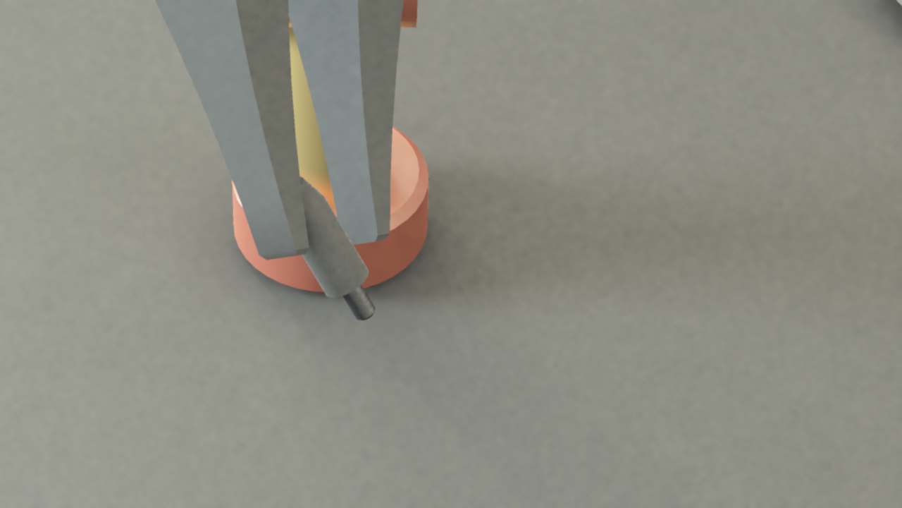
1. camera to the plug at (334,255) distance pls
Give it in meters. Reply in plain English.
By my estimate, the plug at (334,255) is 0.78 metres from the camera.
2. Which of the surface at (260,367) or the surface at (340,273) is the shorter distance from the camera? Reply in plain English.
Of the surface at (260,367) and the surface at (340,273), the shallower in depth is the surface at (340,273).
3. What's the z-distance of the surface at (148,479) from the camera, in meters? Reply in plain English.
By my estimate, the surface at (148,479) is 1.22 metres from the camera.
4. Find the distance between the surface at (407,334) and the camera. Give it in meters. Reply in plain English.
Looking through the camera, the surface at (407,334) is about 1.28 metres away.
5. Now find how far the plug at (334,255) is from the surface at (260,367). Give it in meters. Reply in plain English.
Taking depth into account, the surface at (260,367) and the plug at (334,255) are 0.49 metres apart.
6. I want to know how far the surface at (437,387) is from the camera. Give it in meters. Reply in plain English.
In camera coordinates, the surface at (437,387) has a depth of 1.26 metres.
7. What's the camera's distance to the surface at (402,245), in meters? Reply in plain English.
In this image, the depth of the surface at (402,245) is roughly 1.29 metres.
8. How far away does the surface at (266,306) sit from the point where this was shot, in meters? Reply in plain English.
The surface at (266,306) is at a depth of 1.29 metres.
